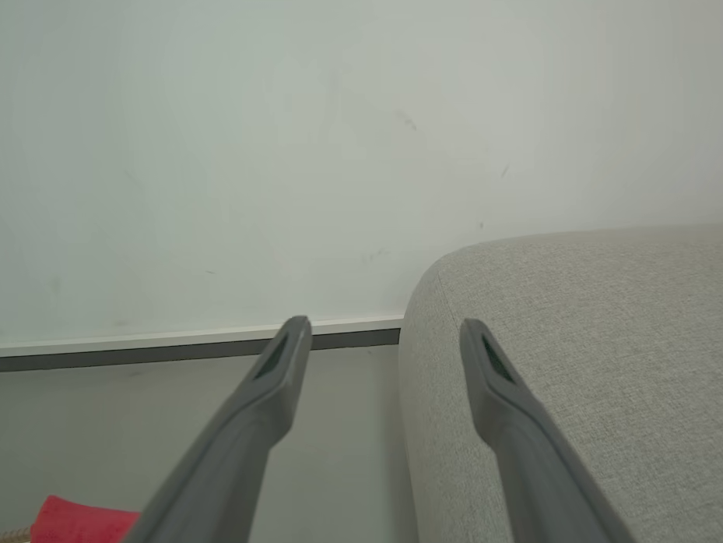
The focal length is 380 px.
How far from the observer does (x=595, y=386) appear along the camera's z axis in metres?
0.220

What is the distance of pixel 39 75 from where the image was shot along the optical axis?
54.4 cm

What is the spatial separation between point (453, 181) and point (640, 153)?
311 mm

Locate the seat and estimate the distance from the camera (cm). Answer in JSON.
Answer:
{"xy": [672, 344], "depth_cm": 22.9}

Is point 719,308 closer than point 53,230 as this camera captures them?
Yes

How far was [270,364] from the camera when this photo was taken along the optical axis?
0.301 ft

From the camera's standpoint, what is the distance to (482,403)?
0.265 feet

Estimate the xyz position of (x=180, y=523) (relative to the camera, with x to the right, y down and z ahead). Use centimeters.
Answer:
(-2.7, 3.7, 5.4)

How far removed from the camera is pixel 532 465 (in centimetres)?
6.2

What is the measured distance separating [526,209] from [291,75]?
0.424 m

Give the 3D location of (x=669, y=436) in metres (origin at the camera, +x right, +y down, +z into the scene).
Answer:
(0.165, 0.088, 0.181)

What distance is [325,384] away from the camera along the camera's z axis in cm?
71.2

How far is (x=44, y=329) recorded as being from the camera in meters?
0.749

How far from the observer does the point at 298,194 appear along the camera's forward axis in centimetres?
63.1

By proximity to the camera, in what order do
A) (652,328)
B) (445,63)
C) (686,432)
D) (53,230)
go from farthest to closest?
1. (53,230)
2. (445,63)
3. (652,328)
4. (686,432)

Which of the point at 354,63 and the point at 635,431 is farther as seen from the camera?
the point at 354,63

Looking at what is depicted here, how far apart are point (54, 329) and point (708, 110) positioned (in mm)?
1206

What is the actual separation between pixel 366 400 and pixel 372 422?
0.052 m
